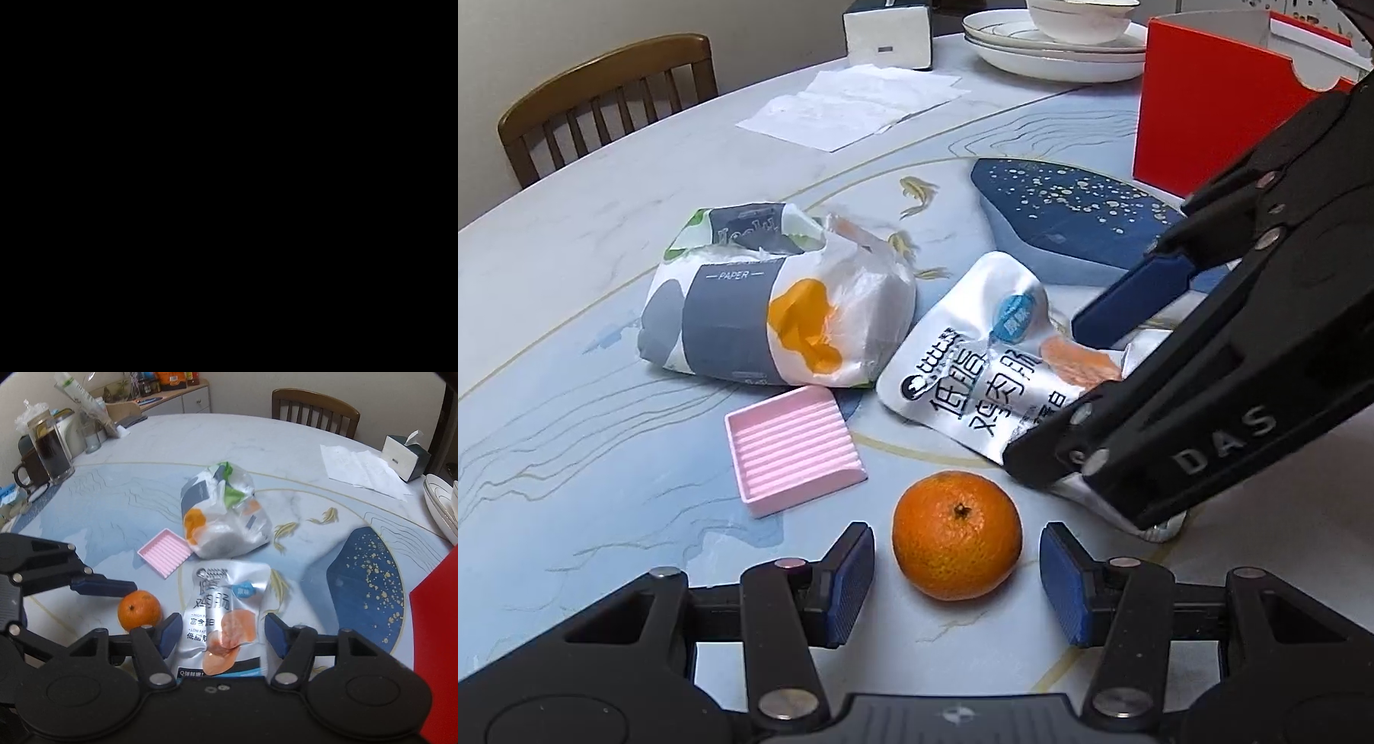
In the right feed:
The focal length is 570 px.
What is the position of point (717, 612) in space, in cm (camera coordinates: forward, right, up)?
(9.4, -3.7, -4.4)

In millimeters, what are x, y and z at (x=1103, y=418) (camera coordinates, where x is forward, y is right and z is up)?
(125, 42, -10)

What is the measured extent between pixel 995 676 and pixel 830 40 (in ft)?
4.69

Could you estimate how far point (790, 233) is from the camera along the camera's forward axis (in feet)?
0.67

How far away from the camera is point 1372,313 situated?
66mm

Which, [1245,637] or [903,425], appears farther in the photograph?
[903,425]

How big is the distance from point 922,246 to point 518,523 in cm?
23.4

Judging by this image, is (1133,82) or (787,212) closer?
(787,212)

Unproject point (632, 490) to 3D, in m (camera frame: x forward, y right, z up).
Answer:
(0.195, -0.108, -0.044)

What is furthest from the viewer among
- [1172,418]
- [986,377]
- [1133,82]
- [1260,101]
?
[1133,82]

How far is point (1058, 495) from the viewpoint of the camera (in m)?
0.18

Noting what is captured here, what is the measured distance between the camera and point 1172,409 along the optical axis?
100 mm

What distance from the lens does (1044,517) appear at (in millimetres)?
174

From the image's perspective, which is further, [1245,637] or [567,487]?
[567,487]

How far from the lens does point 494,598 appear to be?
0.532 ft

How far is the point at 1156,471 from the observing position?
10.0cm

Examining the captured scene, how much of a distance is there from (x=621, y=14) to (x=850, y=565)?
122.4 cm

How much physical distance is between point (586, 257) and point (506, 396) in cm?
12.5

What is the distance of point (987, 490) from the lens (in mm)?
145

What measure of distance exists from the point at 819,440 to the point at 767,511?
0.109 feet

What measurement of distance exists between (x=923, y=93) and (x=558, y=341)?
1.205 ft

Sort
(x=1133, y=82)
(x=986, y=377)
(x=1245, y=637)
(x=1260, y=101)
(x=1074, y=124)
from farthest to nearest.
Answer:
(x=1133, y=82), (x=1074, y=124), (x=1260, y=101), (x=986, y=377), (x=1245, y=637)

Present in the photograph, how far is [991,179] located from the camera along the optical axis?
34.1 centimetres
